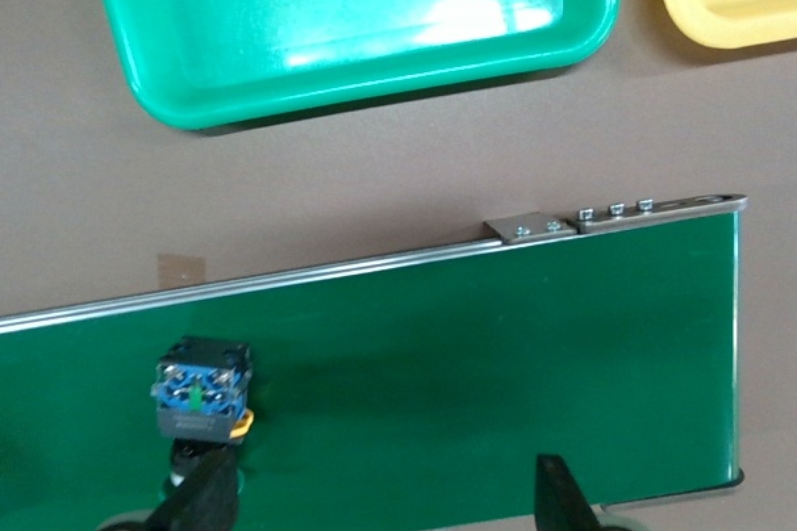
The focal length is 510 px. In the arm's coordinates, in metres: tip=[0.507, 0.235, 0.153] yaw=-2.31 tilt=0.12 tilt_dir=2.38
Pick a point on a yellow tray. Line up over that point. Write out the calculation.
Yellow tray: pixel (724, 4)
Spot straight below the gripper: (400, 361)
Error right in the picture ≈ 0.173 m
Error up in the picture ≈ 0.177 m
Picture right, in the arm's axes = (cos(yaw), sin(yaw)) = (cos(-2.31), sin(-2.31)) = (-0.674, -0.739)
Picture up, in the arm's axes = (-sin(yaw), cos(yaw)) = (0.739, -0.674)
Move = error right × picture right + error up × picture up = 0.173 × (-0.674, -0.739) + 0.177 × (0.739, -0.674) = (0.014, -0.247) m
Target = tip + move = (0.507, 0.235) + (0.014, -0.247) = (0.521, -0.012) m
Length of the move = √(0.014² + (-0.247)²) = 0.247 m
Lined up already (within 0.02 m)? 0.247 ≥ 0.02, so no
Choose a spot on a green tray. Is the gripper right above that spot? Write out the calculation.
Green tray: pixel (224, 42)
Spot straight below the gripper: (400, 361)
Error right in the picture ≈ -0.097 m
Error up in the picture ≈ 0.159 m
Picture right, in the arm's axes = (cos(yaw), sin(yaw)) = (cos(-2.31), sin(-2.31)) = (-0.674, -0.739)
Picture up, in the arm's axes = (-sin(yaw), cos(yaw)) = (0.739, -0.674)
Move = error right × picture right + error up × picture up = -0.097 × (-0.674, -0.739) + 0.159 × (0.739, -0.674) = (0.183, -0.035) m
Target = tip + move = (0.507, 0.235) + (0.183, -0.035) = (0.690, 0.200) m
Length of the move = √(0.183² + (-0.035)²) = 0.186 m
Lined up (within 0.02 m)? 0.186 ≥ 0.02, so no
